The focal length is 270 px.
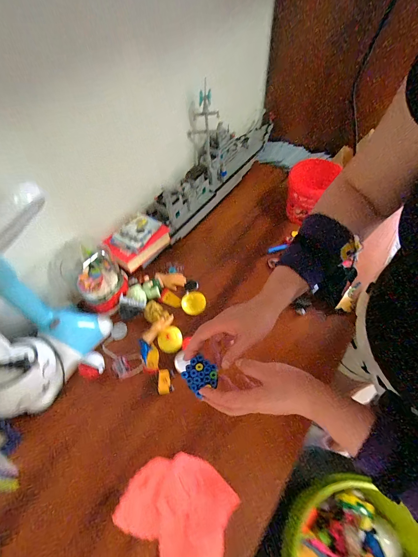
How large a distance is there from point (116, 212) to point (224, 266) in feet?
1.13

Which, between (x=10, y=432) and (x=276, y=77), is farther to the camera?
(x=276, y=77)

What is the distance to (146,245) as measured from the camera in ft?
1.95

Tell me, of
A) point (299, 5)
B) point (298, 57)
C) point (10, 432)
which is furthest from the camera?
point (298, 57)

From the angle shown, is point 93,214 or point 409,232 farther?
point 93,214

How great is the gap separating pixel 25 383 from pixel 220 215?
561 millimetres

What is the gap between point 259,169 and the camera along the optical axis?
32.92 inches

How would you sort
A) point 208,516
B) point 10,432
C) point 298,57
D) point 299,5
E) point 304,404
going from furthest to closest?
point 298,57 → point 299,5 → point 10,432 → point 208,516 → point 304,404

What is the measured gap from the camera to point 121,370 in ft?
1.75

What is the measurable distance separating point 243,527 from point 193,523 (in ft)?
0.24

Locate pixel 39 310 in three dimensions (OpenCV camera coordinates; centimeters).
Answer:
(-31.0, 5.9, 49.9)

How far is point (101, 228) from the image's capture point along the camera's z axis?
2.560 ft

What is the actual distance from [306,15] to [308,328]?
795 millimetres

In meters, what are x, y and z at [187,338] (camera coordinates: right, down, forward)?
(-0.043, 0.120, 0.546)

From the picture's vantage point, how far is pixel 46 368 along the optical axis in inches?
18.49

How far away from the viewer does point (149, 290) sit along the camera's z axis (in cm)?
59.6

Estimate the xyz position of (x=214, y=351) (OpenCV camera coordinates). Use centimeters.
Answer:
(0.9, 11.6, 43.1)

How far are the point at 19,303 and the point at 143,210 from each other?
0.32m

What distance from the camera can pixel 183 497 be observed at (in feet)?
1.36

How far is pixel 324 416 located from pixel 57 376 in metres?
0.44

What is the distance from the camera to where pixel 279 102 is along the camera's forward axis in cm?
83.9

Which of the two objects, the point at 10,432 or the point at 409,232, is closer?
the point at 409,232

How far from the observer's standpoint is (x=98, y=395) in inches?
20.28
